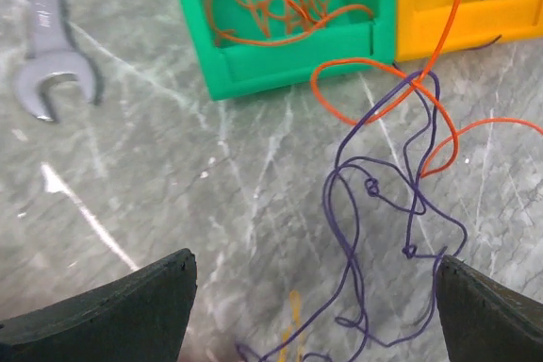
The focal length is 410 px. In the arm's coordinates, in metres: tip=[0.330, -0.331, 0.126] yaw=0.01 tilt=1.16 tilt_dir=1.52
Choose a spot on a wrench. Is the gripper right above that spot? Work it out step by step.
Wrench: pixel (55, 59)
Where the gripper would land: (300, 286)
Offset right in the image ≈ -0.164 m
Offset up in the image ≈ 0.140 m
Image right, in the arm's axes = (cos(yaw), sin(yaw)) = (cos(0.01), sin(0.01)) = (1.000, 0.010)
Image up, in the arm's axes = (-sin(yaw), cos(yaw)) = (-0.010, 1.000)
Move = offset right × image right + offset up × image up = -0.164 × (1.000, 0.010) + 0.140 × (-0.010, 1.000) = (-0.165, 0.138) m
Goal = tip + move = (0.330, -0.331) + (-0.165, 0.138) = (0.165, -0.193) m
Length of the move = √((-0.165)² + 0.138²) = 0.215 m
Lined up (within 0.02 m)? 0.215 ≥ 0.02, so no
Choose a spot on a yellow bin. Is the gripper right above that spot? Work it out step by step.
Yellow bin: pixel (509, 11)
Where the gripper would land: (300, 286)
Offset right in the image ≈ 0.131 m
Offset up in the image ≈ 0.178 m
Image right, in the arm's axes = (cos(yaw), sin(yaw)) = (cos(0.01), sin(0.01)) = (1.000, 0.010)
Image up, in the arm's axes = (-sin(yaw), cos(yaw)) = (-0.010, 1.000)
Move = offset right × image right + offset up × image up = 0.131 × (1.000, 0.010) + 0.178 × (-0.010, 1.000) = (0.129, 0.179) m
Goal = tip + move = (0.330, -0.331) + (0.129, 0.179) = (0.459, -0.152) m
Length of the move = √(0.129² + 0.179²) = 0.221 m
Lined up (within 0.02 m)? 0.221 ≥ 0.02, so no
